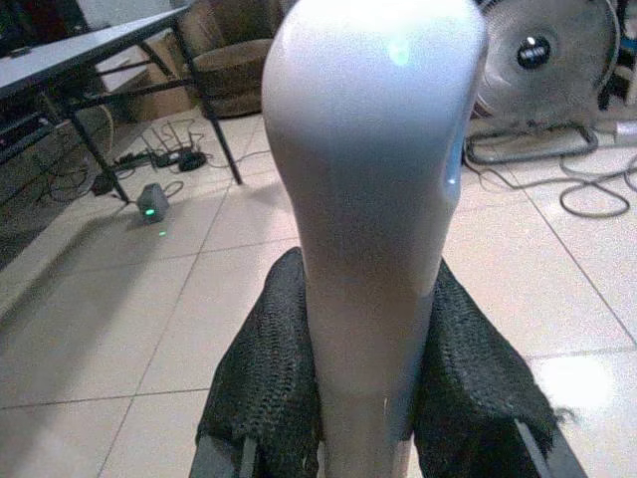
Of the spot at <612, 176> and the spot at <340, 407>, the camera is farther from the spot at <612, 176>.
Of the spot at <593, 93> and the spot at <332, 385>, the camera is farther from the spot at <593, 93>.
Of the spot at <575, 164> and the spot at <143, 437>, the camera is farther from the spot at <575, 164>.
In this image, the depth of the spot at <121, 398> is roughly 35 inches.
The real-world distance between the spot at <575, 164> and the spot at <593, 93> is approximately 9 inches.
